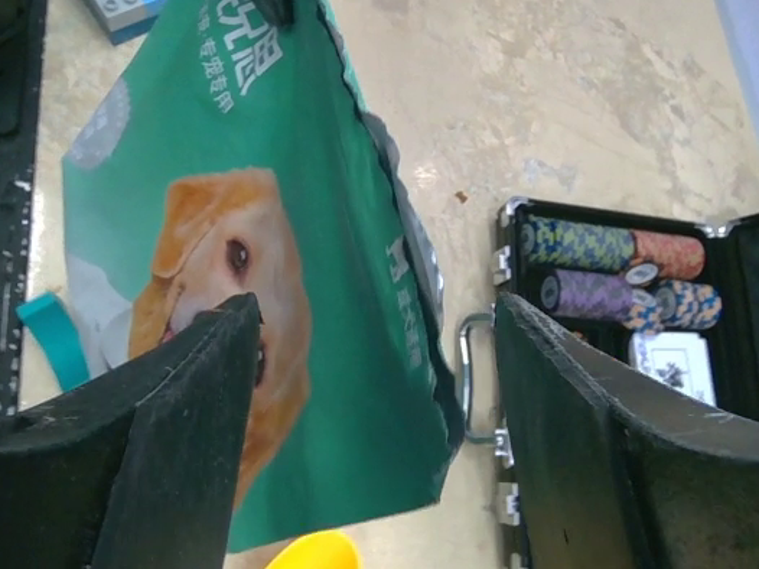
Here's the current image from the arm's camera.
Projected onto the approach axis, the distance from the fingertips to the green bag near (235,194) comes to 2.6 in.
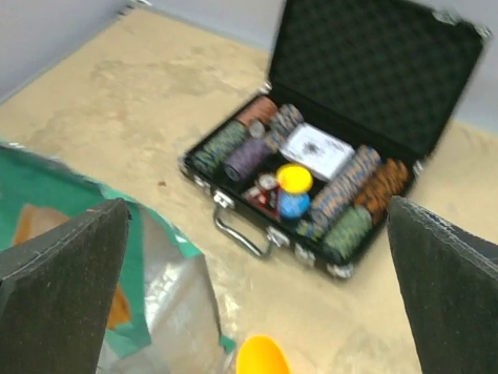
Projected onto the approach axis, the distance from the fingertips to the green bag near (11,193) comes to 4.4 in.
